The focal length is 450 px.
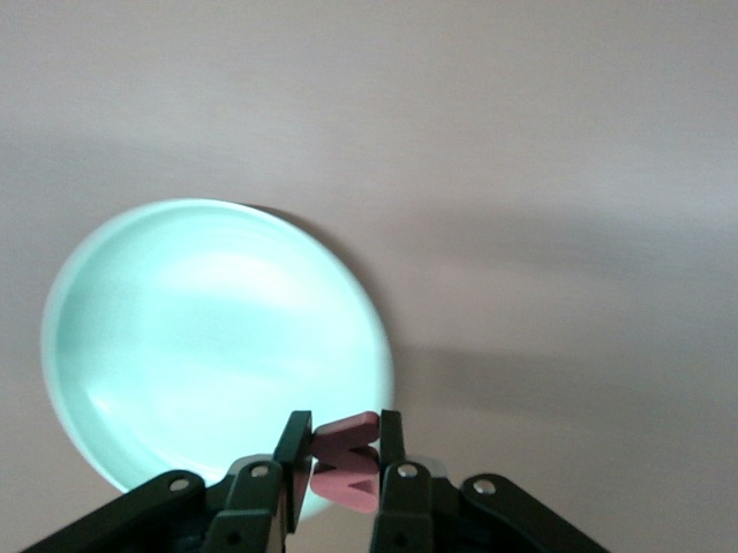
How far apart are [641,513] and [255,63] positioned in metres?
0.35

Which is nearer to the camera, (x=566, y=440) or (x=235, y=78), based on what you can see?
(x=235, y=78)

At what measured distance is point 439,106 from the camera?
0.785 ft

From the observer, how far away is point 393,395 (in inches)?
10.71

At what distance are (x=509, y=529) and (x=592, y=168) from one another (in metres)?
0.20

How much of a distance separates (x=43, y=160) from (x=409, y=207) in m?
0.22

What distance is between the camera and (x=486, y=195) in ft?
0.81

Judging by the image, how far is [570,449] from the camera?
0.887 ft

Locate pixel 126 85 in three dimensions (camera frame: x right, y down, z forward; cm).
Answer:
(-13.9, -11.1, 25.0)

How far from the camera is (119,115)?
9.98 inches

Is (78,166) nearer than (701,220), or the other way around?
(701,220)

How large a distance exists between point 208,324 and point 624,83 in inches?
10.46

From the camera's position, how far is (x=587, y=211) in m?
0.24

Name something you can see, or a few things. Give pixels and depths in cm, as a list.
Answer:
- green plate [174,347]: 27.3 cm

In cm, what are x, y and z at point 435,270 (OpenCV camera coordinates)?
(3.6, -0.6, 25.6)

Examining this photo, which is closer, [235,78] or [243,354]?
[235,78]

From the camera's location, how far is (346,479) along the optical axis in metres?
0.15

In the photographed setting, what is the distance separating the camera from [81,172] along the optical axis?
0.858 feet
